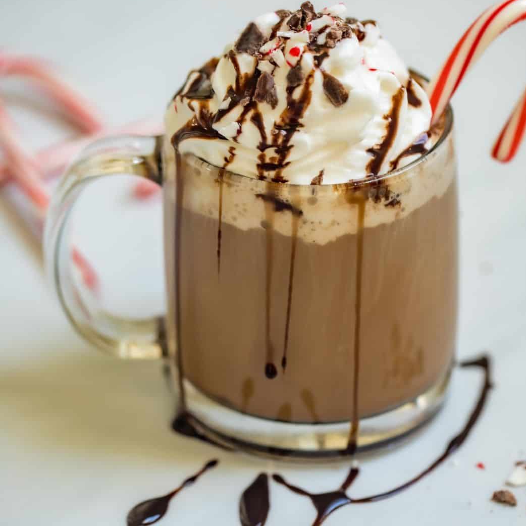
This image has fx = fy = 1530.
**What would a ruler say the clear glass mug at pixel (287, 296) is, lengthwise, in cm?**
approx. 12.1 cm

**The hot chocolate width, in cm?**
approx. 8.1 cm

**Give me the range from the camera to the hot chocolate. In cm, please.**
approx. 41.7 cm

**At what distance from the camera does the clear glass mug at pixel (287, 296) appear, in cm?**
approx. 42.8 cm

